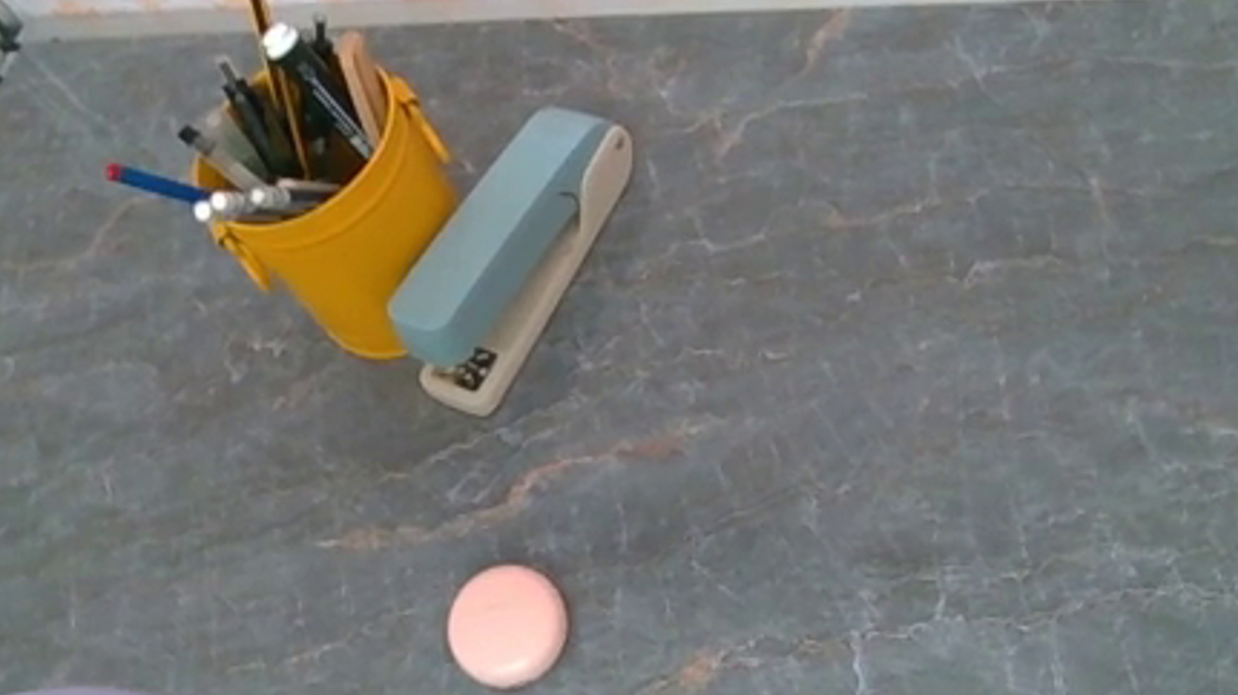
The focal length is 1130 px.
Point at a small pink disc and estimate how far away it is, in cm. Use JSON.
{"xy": [509, 624], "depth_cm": 44.9}
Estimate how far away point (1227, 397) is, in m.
0.425
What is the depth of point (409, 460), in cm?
52.2
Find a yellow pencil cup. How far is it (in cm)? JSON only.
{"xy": [346, 257], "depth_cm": 47.9}
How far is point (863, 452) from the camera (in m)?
0.459
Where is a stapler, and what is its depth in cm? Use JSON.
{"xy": [478, 300], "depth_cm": 48.2}
